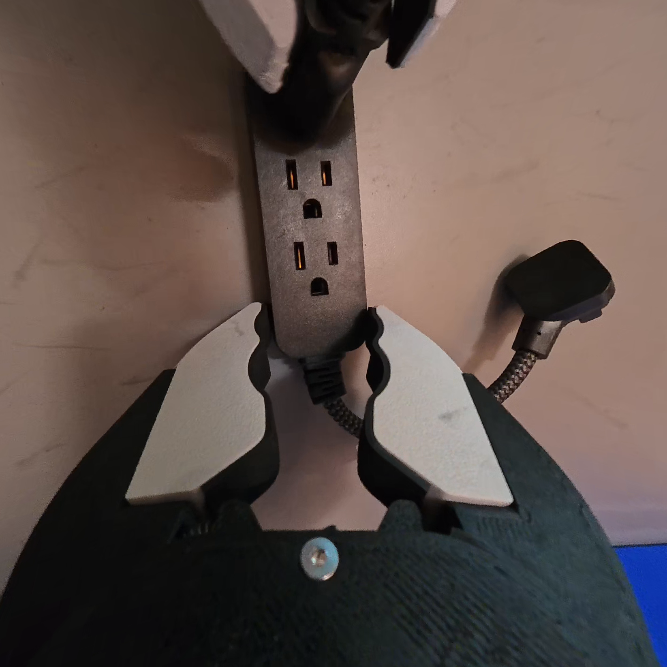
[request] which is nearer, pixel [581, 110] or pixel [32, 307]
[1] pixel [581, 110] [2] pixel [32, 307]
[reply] 2
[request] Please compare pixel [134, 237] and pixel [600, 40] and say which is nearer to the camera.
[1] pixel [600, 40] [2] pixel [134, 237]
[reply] 2
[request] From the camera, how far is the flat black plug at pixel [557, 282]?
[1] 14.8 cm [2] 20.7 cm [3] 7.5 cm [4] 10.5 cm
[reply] 1
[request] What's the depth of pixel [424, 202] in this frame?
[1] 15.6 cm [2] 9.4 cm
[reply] 1
